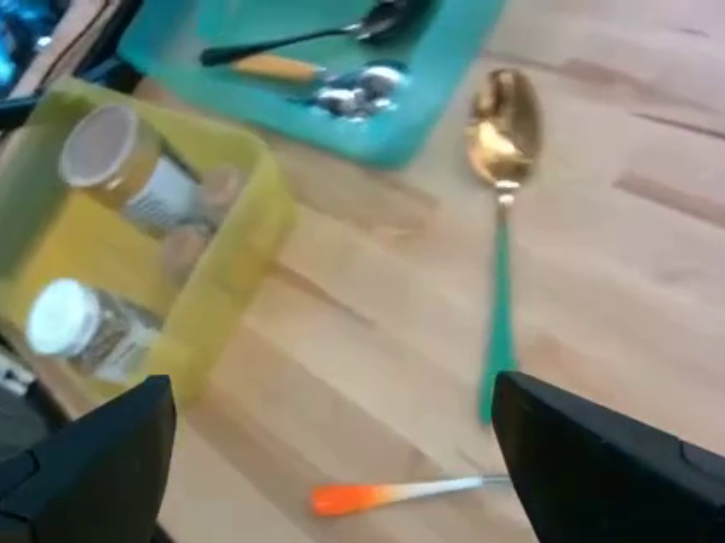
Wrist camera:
Pointing the TCP at the orange-handled spoon @ <387, 497> means moving it in the image down.
The off-center distance of the orange-handled spoon @ <387, 497> from the gripper centerline is 41 millimetres to the right.
Projected onto the approach axis, the distance from the fingertips to the orange-handled spoon @ <387, 497> comes to 155 millimetres.
